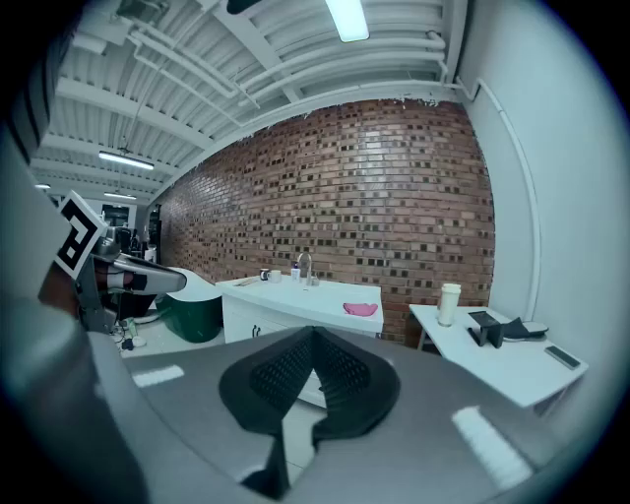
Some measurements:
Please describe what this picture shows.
A wide-angle view past a dark gripper shows a room with a brick wall, a white counter with a faucet and a pink item on it, a dark green bin-like container to the left, and a white table holding a pale cup-like container and several dark objects to the right.
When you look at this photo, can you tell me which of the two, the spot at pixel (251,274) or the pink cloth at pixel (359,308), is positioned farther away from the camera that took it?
The spot at pixel (251,274).
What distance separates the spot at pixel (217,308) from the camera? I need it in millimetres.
Around 1355 millimeters.
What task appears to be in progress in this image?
No specific task is evident, as the gripper appears to be empty and is facing a counter with a sink faucet.
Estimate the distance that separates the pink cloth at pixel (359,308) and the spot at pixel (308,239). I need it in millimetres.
~677 millimeters
